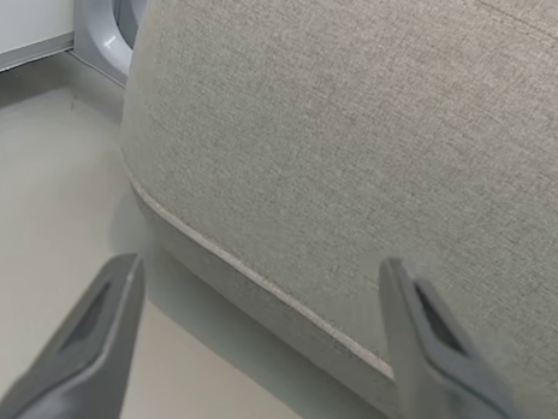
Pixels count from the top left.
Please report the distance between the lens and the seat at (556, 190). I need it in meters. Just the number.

0.278

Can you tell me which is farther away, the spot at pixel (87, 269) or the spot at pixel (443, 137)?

spot at pixel (87, 269)

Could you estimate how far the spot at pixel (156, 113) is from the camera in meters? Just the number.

0.391

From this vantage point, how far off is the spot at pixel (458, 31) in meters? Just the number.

0.290

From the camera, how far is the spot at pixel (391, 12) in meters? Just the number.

0.299

